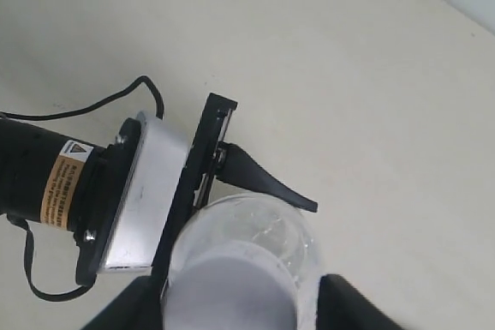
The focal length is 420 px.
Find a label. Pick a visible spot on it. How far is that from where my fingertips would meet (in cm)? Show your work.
Where the fingertips would meet: at (241, 306), depth ≈ 12.0 cm
Label: at (68, 165), depth ≈ 24.3 cm
Ahead = object depth - fingertip depth = 24.3 - 12.0 = 12.3 cm
Right of the fingertips ≈ -9.7 cm
Down from the fingertips ≈ -4.7 cm
Distance = sqrt(ahead^2 + right^2 + down^2) = sqrt(12.3^2 + (-9.7)^2 + (-4.7)^2) = 16.4 cm
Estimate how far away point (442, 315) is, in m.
0.313
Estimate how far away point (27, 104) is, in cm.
42.8
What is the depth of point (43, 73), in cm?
43.8
